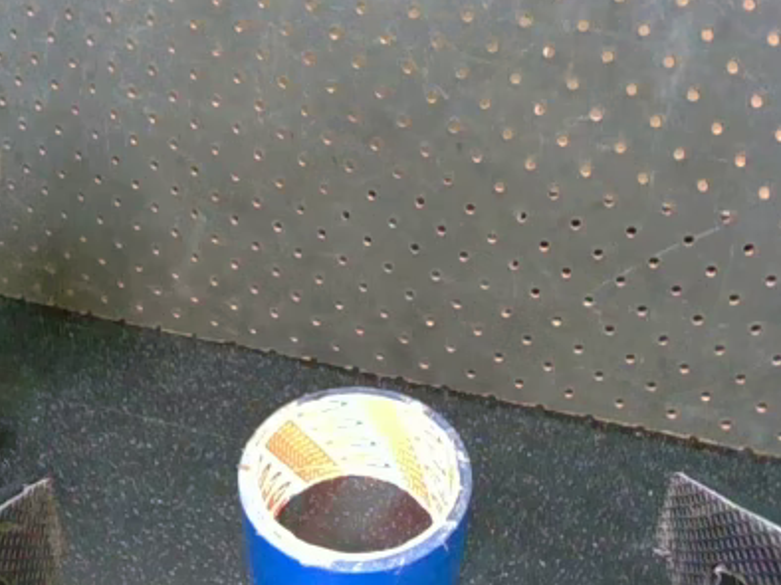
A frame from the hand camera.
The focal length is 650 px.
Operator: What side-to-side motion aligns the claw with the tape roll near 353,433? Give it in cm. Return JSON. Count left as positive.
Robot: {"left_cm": 0.6}
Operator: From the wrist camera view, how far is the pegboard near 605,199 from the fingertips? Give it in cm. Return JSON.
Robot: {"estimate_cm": 25.3}
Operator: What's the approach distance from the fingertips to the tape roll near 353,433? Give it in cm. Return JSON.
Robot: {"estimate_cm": 13.7}
